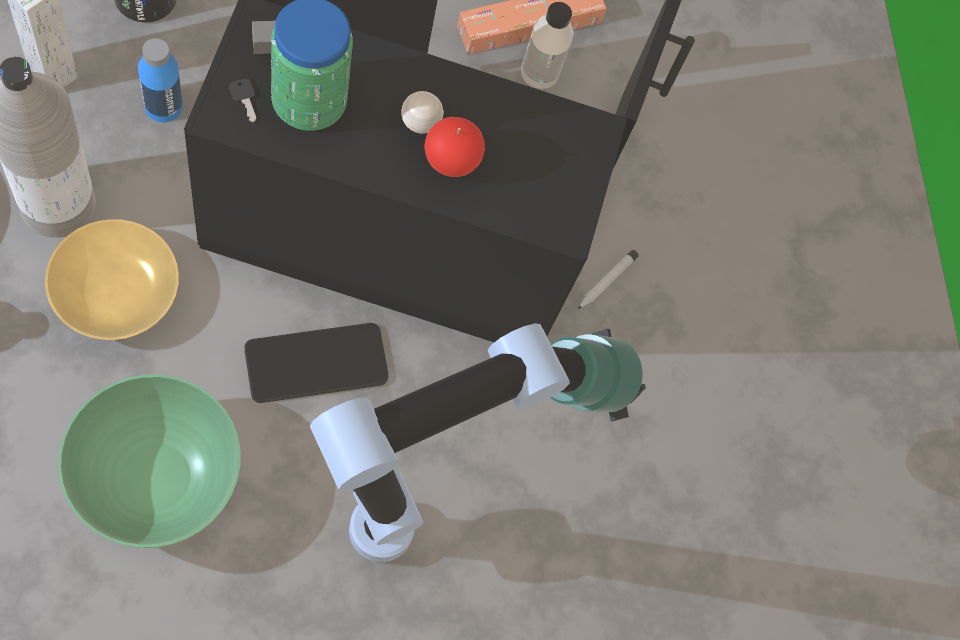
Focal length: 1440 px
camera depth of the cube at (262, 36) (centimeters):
148
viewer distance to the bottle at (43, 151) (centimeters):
151
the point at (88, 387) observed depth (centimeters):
165
